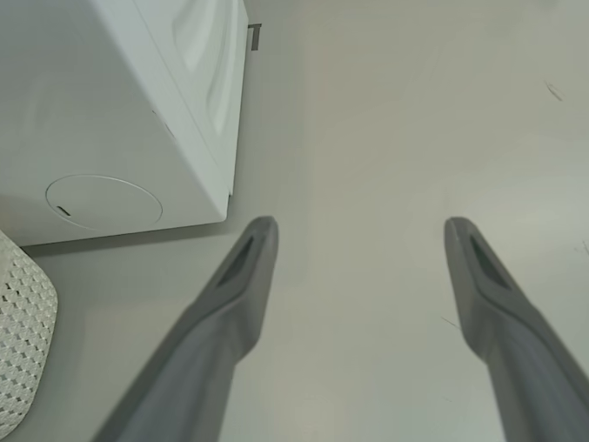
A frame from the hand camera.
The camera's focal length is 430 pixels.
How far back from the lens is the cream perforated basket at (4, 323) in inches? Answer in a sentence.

The z-distance from the camera to the cream perforated basket at (4, 323) is 15.4 in.

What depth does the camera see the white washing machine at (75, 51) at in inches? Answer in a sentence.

Along the camera's viewing axis, the white washing machine at (75, 51) is 12.4 in out.

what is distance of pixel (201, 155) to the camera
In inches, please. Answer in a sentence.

From the lens, pixel (201, 155) is about 17.5 in away.

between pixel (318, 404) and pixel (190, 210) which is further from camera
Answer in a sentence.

Comparing pixel (190, 210) and pixel (318, 404), the more distant object is pixel (190, 210).

